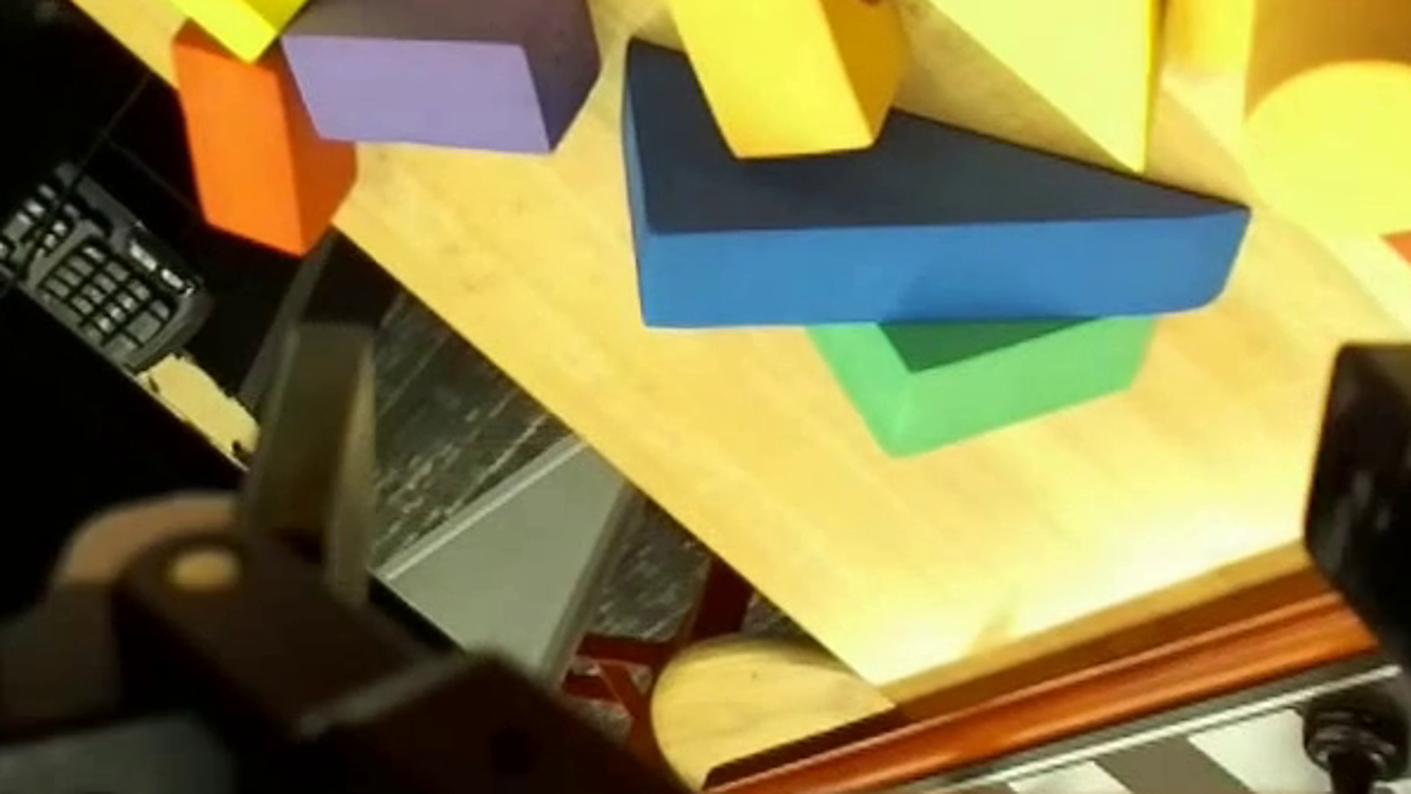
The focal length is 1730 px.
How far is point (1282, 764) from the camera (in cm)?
54.0
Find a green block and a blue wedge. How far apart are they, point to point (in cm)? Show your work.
Green block: at (996, 384), depth ≈ 45.3 cm
Blue wedge: at (941, 275), depth ≈ 43.5 cm
Gap across the image ≈ 3.5 cm
Depth gap = 45.3 - 43.5 = 1.8 cm
Straight-line distance = √(gap across the image² + depth gap²) = √(3.5² + 1.8²) = 3.9 cm
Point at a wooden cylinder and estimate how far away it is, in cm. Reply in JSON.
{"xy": [1364, 41], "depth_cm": 28.8}
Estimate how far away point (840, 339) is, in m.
0.470
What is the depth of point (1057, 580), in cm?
55.6
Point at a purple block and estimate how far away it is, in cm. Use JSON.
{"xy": [440, 55], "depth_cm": 45.3}
